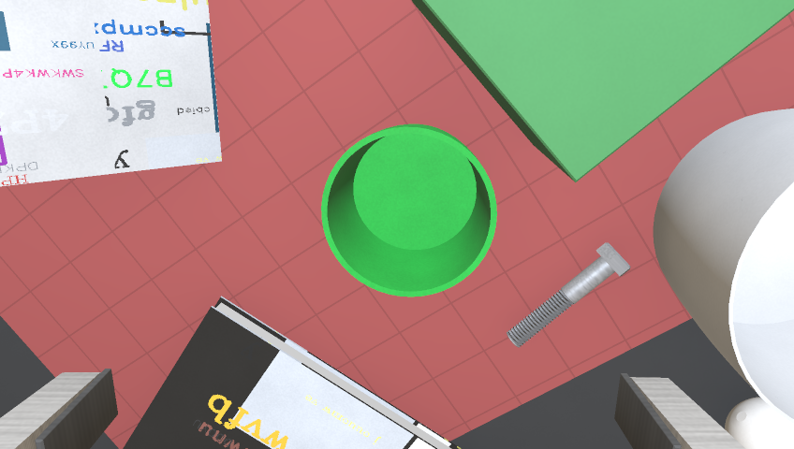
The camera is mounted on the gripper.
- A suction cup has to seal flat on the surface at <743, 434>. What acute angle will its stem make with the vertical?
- 69 deg
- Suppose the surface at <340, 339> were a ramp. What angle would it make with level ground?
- 0 deg
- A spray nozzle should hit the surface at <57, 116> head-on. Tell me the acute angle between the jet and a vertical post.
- 47 deg
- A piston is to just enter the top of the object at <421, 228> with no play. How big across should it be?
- 5 cm
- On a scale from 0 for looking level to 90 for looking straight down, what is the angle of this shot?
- 73 deg
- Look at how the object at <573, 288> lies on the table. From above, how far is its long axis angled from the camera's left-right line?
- 45 deg
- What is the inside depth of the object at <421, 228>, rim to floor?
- 3 cm
